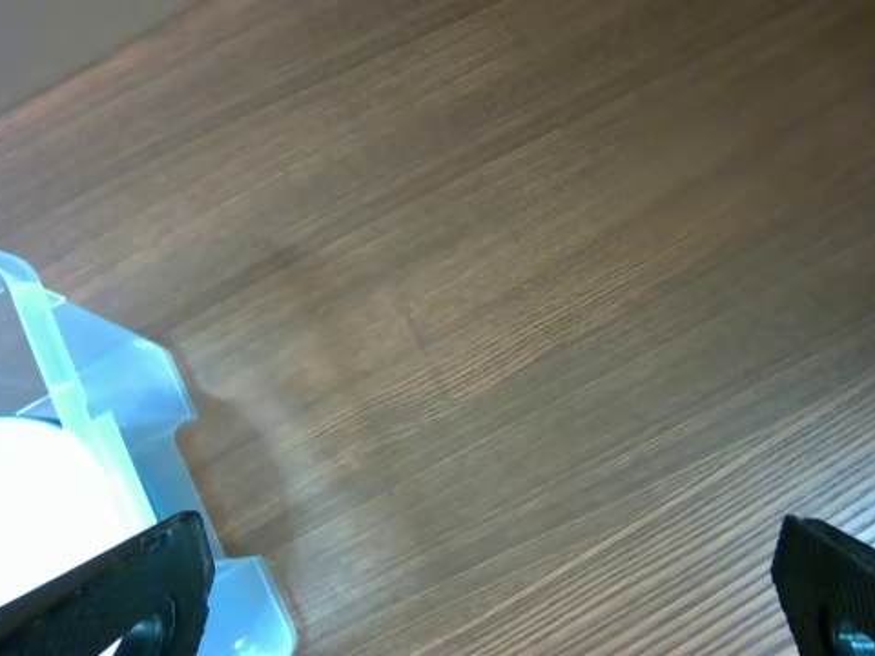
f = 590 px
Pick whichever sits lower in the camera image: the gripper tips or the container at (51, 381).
In the camera image, the gripper tips appear lower than the container at (51, 381).
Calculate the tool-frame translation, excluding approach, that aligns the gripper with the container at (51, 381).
The gripper should go 213 mm left and 66 mm down.
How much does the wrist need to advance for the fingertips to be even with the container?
164 mm along the approach axis.
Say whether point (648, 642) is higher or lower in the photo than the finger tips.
Point (648, 642) is lower in the photo.
